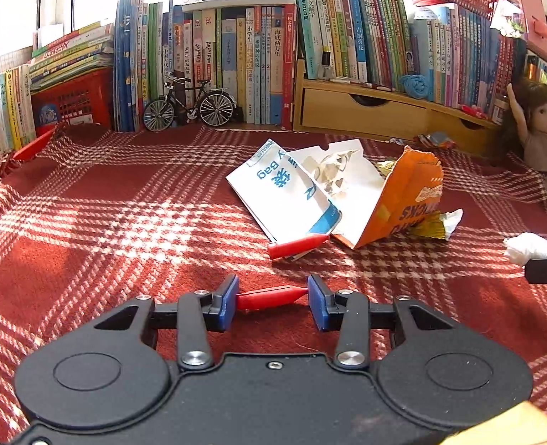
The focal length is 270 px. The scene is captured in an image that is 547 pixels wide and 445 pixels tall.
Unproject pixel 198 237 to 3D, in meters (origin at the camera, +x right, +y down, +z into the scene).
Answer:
(-0.060, 0.012, 0.205)

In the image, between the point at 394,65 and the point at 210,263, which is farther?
the point at 394,65

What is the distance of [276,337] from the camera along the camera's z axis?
0.14 metres

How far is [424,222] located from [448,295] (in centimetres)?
7.3

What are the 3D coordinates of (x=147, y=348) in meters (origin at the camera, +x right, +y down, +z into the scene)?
(-0.033, 0.033, 0.058)

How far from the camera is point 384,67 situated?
1.423 feet

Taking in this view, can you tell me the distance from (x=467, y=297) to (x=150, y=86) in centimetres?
56.7

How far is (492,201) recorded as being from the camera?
0.28 metres

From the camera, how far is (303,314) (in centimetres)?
15.8

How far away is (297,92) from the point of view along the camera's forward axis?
1.384 feet

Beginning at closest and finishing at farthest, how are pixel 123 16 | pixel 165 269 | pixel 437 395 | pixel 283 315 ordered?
pixel 437 395, pixel 283 315, pixel 165 269, pixel 123 16

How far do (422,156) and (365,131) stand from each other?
1.048 ft

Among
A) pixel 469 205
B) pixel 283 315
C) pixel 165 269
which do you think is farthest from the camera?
pixel 469 205

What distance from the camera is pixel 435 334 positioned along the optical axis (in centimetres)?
6.1

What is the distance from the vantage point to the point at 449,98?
403mm

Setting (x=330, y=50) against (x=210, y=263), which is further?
(x=330, y=50)

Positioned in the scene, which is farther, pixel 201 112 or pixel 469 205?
pixel 201 112

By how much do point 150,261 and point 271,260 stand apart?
90 millimetres

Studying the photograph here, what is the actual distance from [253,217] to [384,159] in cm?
23.6

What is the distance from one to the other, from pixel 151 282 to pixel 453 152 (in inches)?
19.83

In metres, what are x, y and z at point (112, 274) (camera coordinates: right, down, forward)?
(-0.119, 0.039, 0.169)

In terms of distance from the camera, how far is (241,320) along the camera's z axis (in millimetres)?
152

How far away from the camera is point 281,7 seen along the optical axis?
0.35 meters
